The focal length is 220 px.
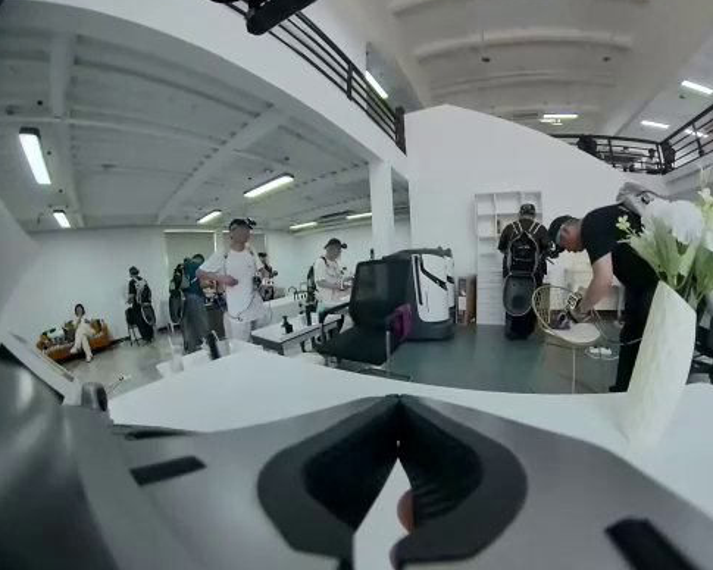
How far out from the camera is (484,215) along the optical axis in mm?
3007

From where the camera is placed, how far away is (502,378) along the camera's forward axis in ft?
5.18

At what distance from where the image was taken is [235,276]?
216.2 cm

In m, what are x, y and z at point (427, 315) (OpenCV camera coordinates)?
(0.802, 0.350, 2.438)

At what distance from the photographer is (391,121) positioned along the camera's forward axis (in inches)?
144.32

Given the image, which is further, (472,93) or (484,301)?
(472,93)

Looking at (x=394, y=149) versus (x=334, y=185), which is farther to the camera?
(x=334, y=185)

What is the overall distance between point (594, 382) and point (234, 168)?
210.23 inches

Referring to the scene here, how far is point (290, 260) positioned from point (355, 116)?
19.523ft

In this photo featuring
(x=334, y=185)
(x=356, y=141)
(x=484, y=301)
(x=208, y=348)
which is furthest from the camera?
(x=334, y=185)

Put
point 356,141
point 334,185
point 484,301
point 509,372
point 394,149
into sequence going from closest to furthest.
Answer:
point 509,372, point 356,141, point 484,301, point 394,149, point 334,185

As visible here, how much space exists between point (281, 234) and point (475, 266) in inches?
253.66

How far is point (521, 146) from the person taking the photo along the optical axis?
8.427 feet

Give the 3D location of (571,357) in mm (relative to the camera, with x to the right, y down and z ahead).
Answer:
(2117, 751, 1534)

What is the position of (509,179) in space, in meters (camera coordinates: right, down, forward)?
(2.317, -1.680, 2.753)

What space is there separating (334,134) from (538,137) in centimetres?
315.7

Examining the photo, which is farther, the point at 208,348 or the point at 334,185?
the point at 334,185

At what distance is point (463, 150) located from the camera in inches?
121.67

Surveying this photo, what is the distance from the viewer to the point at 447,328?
2.47 m

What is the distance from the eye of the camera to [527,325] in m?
2.17

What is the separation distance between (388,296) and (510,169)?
303.3 cm

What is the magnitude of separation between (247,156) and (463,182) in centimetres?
326.5

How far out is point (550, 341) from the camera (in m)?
1.96
